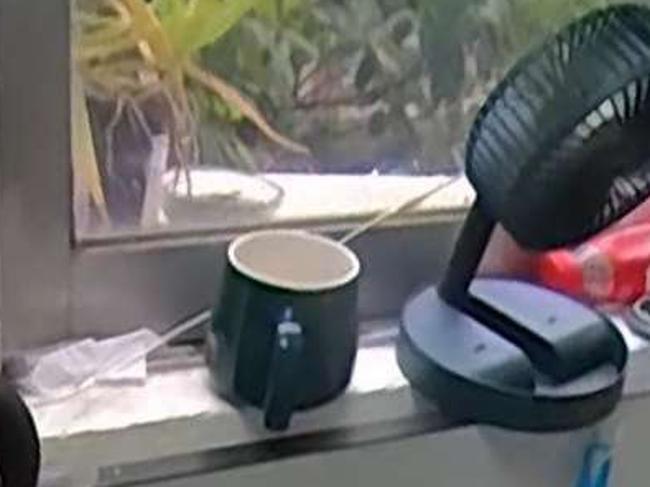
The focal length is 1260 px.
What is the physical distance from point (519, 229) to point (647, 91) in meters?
0.130

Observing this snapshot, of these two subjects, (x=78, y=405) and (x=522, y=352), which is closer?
(x=78, y=405)

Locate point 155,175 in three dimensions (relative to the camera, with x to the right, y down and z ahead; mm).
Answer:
(-173, -70, 1299)

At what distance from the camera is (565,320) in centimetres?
94.0

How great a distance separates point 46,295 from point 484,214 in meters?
0.307

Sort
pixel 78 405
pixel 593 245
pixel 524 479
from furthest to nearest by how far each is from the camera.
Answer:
1. pixel 593 245
2. pixel 524 479
3. pixel 78 405

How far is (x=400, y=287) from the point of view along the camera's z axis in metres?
0.928

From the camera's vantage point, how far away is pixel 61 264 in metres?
0.847

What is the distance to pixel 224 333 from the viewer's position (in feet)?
2.679

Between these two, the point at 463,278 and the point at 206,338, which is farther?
the point at 463,278

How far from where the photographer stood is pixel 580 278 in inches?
40.67

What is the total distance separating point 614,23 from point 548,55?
0.143 feet

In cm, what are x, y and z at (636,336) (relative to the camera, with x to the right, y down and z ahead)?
(24.8, 7.4, 99.6)

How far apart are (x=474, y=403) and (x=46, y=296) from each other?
0.979ft

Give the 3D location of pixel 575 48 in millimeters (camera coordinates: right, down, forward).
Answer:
(154, -120, 775)

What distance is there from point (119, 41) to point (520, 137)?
0.547 metres

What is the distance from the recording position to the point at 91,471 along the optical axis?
729 mm

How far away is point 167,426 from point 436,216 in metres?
0.280

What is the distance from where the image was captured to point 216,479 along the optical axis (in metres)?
0.762

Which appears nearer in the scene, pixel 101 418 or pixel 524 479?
pixel 101 418

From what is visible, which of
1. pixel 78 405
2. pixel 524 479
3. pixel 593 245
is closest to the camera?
pixel 78 405

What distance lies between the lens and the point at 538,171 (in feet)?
2.594

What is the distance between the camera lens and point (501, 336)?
89.4cm
